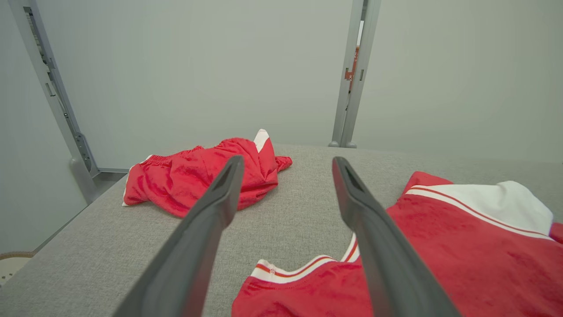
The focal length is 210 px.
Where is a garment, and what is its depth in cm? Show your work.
Pixel: (169, 179)
Edge pixels: (123, 199), (291, 160)
Apparent size = √((291 - 123)² + (199 - 160)²) = 172 px
True size ≈ 25.3 cm
Distance from the camera = focal length · true size / apparent size = 210 · 25.3 / 172 = 30.9 cm
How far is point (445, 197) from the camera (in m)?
0.239
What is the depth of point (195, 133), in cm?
79.1
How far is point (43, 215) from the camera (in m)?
0.521
